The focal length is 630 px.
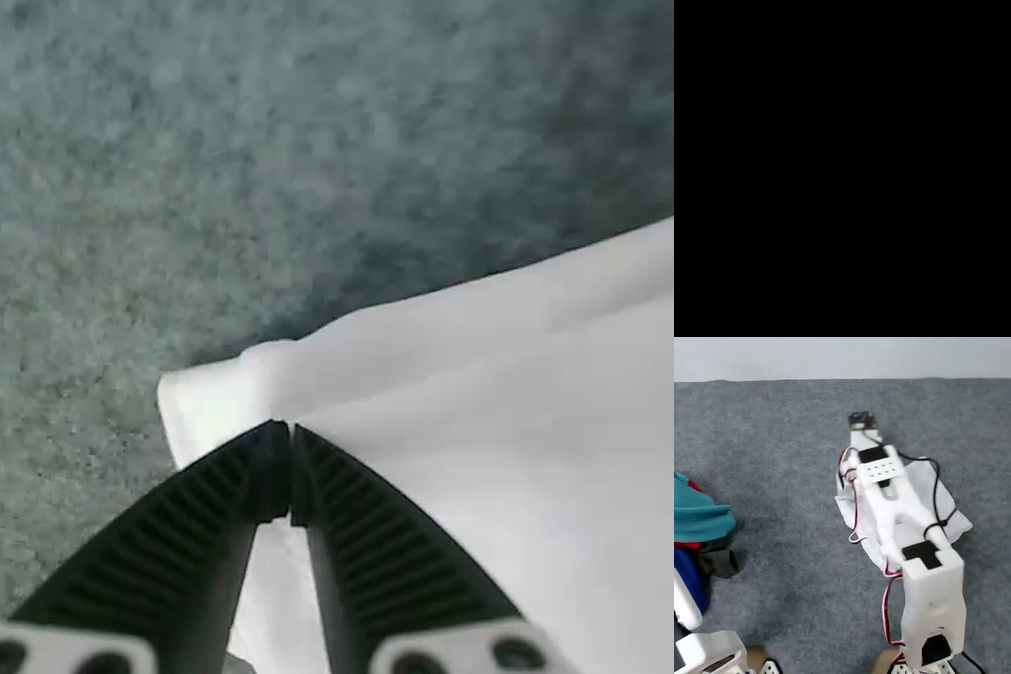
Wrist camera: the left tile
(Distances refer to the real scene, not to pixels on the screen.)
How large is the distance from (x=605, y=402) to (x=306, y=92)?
92 mm

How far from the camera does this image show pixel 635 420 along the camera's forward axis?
0.456ft

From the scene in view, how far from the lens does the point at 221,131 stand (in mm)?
133

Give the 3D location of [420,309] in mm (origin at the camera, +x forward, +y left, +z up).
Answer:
(135, -18, 6)

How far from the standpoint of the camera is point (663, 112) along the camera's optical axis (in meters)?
0.128

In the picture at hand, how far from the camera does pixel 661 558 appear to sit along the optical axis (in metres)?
0.144

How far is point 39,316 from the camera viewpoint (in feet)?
0.464

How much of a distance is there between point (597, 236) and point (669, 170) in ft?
0.061

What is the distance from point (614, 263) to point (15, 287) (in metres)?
0.129

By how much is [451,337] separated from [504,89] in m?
0.051

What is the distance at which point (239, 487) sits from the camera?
0.110m

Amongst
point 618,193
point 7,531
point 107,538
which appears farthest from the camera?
point 7,531

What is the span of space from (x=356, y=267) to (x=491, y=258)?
0.029m

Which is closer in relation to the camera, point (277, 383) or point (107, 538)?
point (107, 538)

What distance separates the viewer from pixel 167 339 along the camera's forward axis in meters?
0.141

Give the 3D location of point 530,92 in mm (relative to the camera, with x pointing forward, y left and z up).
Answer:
(128, -39, 49)

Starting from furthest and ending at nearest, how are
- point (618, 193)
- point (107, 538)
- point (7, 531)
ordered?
point (7, 531) → point (618, 193) → point (107, 538)

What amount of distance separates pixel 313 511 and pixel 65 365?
71mm

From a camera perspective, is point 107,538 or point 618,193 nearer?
point 107,538

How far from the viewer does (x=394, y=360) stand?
13.3cm

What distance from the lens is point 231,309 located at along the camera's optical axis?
13.9 centimetres

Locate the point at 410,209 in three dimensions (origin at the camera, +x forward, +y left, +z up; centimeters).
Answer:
(13.4, -1.6, 2.7)

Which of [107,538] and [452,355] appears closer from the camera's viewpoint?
[107,538]
